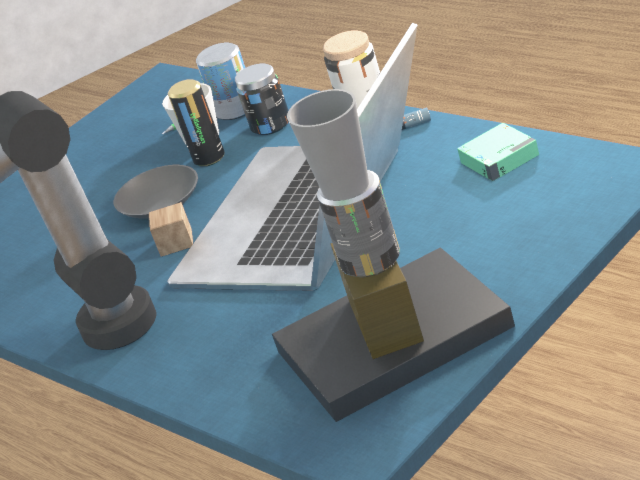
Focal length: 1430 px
In this photo, does the box seen at (383, 310) lie less than 3.2 meters from the point the shot was taken from? Write 1 for yes and 0 for no.
1

What distance is the cup seen at (331, 142) from the camera at? Report lengths in metres. Use a full sentence.
In camera coordinates, the cup seen at (331, 142) has a depth of 1.57 meters.

Tell me how far into the scene the jar seen at (262, 99) sits, measured from the camera. Report lengths in metres. Use a full sentence.
The distance between the camera and the jar seen at (262, 99) comes out to 2.26 meters.

Tell me the distance between the cup seen at (331, 142) and the spot at pixel (332, 273). Report lengths in metres. Use a full sentence.
The actual distance between the cup seen at (331, 142) and the spot at pixel (332, 273) is close to 0.39 meters.

Check the photo: how much farther is the spot at pixel (162, 241) than the spot at pixel (390, 345)? Report lengths in metres. Use a full sentence.
Relative to the camera, the spot at pixel (162, 241) is deeper than the spot at pixel (390, 345) by 0.37 meters.

